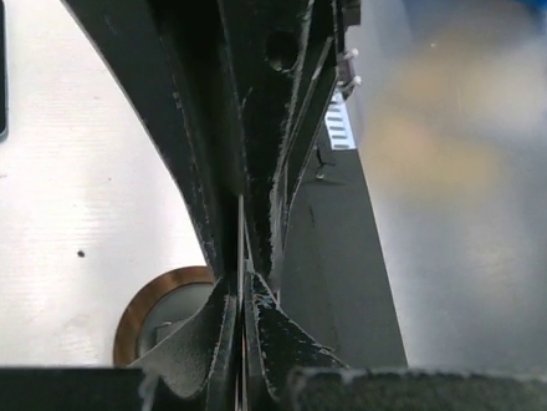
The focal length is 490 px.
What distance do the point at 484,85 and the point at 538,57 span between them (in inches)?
5.07

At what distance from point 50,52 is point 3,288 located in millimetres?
215

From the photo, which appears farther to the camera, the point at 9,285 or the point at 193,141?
the point at 9,285

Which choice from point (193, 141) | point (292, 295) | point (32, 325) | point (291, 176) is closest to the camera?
point (193, 141)

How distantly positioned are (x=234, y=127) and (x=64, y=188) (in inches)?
12.25

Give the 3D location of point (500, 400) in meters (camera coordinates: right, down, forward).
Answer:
(0.015, 0.013, 0.033)

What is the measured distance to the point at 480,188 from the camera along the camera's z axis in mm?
564

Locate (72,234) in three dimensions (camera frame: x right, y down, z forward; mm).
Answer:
(-161, 23, 382)

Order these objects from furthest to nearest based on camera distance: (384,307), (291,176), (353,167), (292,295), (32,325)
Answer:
1. (353,167)
2. (384,307)
3. (292,295)
4. (32,325)
5. (291,176)

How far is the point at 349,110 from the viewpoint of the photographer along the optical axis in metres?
0.54

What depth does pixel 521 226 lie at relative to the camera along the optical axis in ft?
1.86

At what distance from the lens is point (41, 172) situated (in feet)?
1.28

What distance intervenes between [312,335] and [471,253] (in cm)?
21.2

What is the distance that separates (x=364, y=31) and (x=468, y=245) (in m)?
0.27

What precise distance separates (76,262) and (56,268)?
1.6 cm

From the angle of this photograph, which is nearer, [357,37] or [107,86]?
[107,86]

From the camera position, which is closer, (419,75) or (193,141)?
(193,141)

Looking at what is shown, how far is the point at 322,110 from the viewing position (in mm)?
168

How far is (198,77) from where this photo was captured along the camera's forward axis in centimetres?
11.4

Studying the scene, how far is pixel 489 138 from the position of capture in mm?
599

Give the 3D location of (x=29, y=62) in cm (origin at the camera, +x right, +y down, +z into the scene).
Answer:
(-21.5, -12.5, 42.0)

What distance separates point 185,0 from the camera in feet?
0.34

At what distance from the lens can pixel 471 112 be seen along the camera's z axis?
604mm
